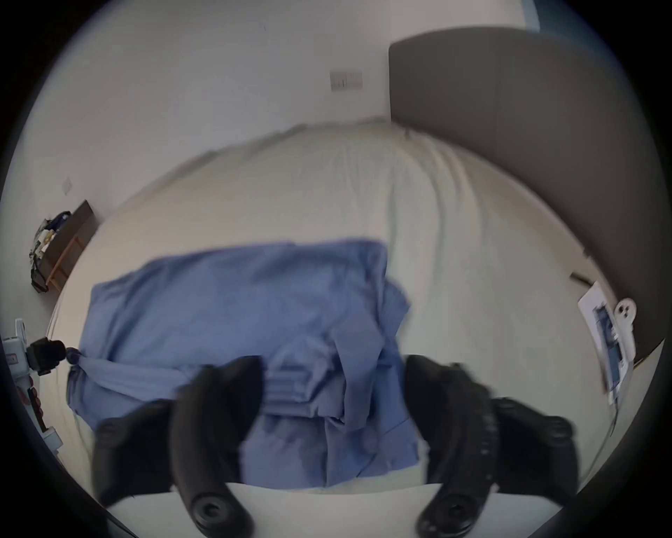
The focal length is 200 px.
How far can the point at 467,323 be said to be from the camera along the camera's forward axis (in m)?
0.185

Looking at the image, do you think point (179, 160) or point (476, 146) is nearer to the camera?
point (476, 146)

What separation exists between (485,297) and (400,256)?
0.413 ft

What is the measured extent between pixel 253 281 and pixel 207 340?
0.091 m

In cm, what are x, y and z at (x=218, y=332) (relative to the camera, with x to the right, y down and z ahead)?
(-13.5, 7.3, 19.7)

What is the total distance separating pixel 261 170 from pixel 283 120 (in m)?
0.627

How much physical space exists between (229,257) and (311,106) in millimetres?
1042

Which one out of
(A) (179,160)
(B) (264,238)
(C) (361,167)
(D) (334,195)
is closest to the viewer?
(B) (264,238)

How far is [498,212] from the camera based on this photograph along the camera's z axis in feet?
1.001

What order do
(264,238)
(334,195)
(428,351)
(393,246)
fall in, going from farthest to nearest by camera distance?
(334,195) → (264,238) → (393,246) → (428,351)

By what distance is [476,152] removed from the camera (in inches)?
18.95

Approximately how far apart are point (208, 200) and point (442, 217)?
1.757 feet

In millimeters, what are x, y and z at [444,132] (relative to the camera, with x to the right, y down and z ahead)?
(428, -545, 587)

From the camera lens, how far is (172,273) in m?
0.247

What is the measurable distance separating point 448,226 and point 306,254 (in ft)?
0.751

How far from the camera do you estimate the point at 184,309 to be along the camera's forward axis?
0.699 ft

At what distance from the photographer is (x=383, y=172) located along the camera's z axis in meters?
0.420

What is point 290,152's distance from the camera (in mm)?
587

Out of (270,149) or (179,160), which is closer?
(270,149)

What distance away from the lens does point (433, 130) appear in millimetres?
640

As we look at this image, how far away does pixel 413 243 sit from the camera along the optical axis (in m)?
0.266

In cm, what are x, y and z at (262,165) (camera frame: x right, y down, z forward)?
(-22.9, -32.6, 53.8)
